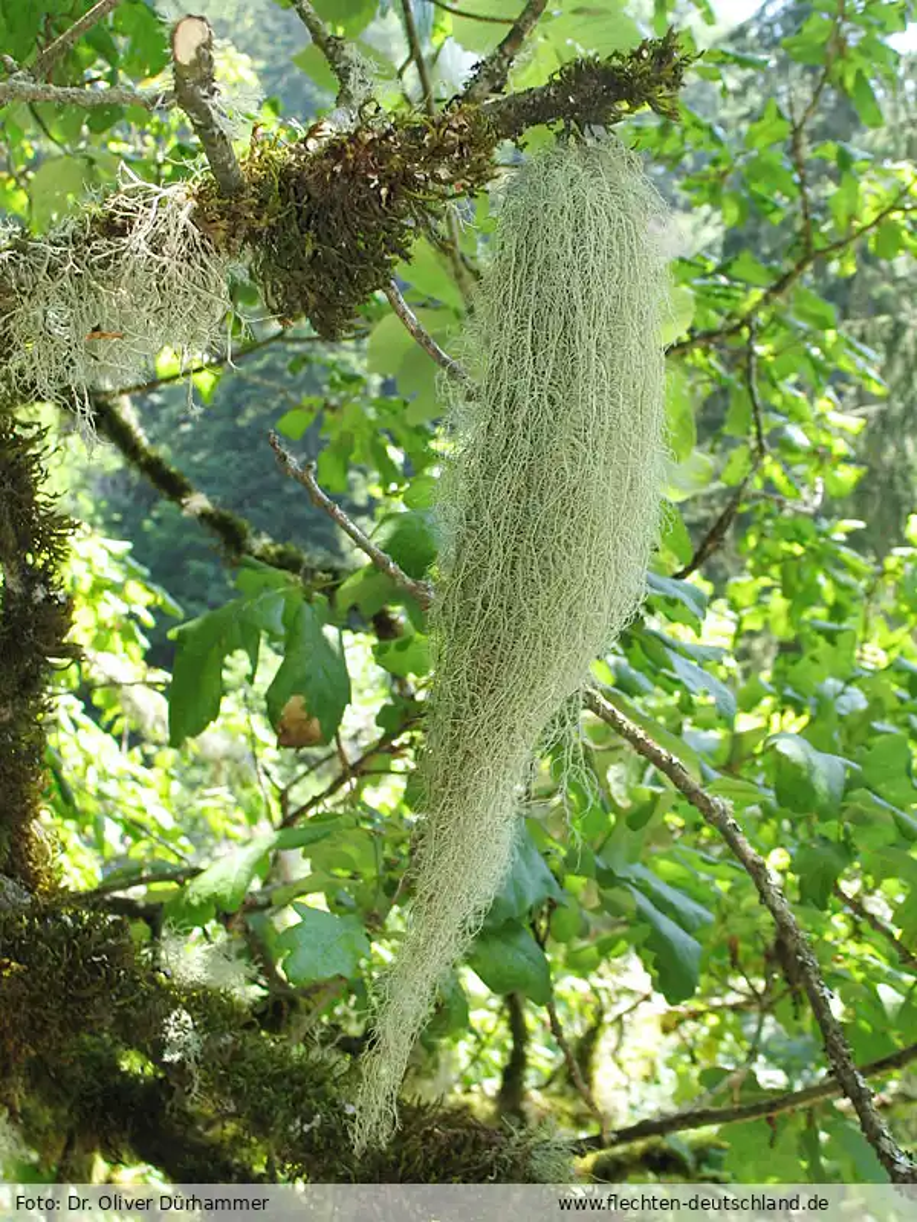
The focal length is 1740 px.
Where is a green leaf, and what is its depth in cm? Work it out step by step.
Pixel: (211, 659)
Edge pixels: (170, 744), (269, 590)
Apparent size = √((269 - 170)² + (744 - 590)²) = 183 px
True size ≈ 7.8 cm
Depth = focal length × true size / apparent size = 1740 × 7.8 / 183 = 74.2 cm
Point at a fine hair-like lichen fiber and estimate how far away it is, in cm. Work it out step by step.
Pixel: (531, 541)
Edge pixels: (385, 1137), (615, 144)
Apparent size = √((615 - 385)² + (1137 - 144)²) = 1019 px
True size ≈ 34.4 cm
Depth = focal length × true size / apparent size = 1740 × 34.4 / 1019 = 58.7 cm
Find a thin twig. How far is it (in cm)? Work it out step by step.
Pixel: (748, 478)
Edge pixels: (686, 576), (754, 323)
Apparent size = √((754 - 686)² + (576 - 323)²) = 262 px
True size ≈ 13.7 cm
Depth = focal length × true size / apparent size = 1740 × 13.7 / 262 = 91.0 cm
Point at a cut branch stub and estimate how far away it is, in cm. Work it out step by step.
Pixel: (204, 98)
Edge pixels: (182, 17), (230, 194)
Apparent size = √((230 - 182)² + (194 - 17)²) = 183 px
True size ≈ 5.6 cm
Depth = focal length × true size / apparent size = 1740 × 5.6 / 183 = 53.2 cm
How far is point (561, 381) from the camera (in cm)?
57.4
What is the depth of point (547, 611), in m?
0.584
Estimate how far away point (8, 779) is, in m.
0.687
